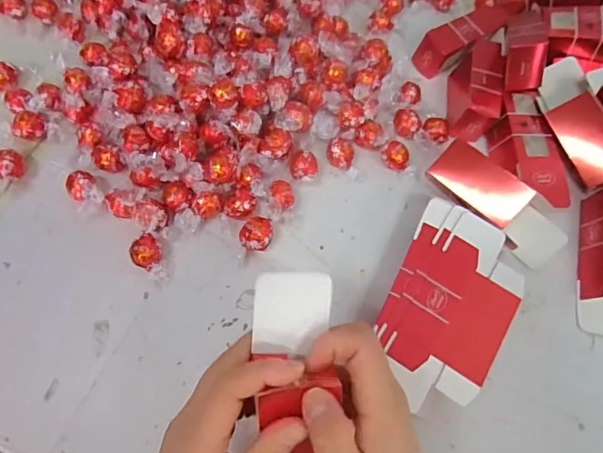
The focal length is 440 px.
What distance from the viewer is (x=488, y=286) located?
1.281 ft

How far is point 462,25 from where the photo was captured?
507mm

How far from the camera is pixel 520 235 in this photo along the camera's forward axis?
1.404 feet

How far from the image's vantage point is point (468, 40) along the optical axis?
19.70 inches

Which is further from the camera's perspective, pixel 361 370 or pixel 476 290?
pixel 476 290

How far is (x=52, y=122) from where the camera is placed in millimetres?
461

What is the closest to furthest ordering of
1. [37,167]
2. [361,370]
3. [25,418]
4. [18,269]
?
[361,370] < [25,418] < [18,269] < [37,167]

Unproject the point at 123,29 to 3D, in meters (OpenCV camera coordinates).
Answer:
(-0.202, -0.223, 0.505)

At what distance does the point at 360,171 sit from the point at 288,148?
0.082 m

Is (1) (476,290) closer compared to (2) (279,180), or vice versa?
(1) (476,290)

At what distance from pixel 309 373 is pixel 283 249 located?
0.188 m

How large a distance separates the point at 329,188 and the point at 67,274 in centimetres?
26.4

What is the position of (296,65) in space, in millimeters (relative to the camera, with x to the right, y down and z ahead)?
(-5, -165, 455)

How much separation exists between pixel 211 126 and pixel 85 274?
181 millimetres

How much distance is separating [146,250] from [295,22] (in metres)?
0.304

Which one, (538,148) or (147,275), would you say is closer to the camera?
(147,275)

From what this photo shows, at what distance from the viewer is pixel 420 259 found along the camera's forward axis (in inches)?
15.71

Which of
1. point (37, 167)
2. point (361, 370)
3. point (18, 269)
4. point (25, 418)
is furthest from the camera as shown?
point (37, 167)

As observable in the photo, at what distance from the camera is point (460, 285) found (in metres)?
0.389

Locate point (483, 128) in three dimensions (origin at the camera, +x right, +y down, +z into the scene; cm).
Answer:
(19.6, -10.5, 47.8)

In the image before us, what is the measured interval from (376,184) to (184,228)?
19.8cm

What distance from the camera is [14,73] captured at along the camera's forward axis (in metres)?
0.482

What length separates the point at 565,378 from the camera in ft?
1.276
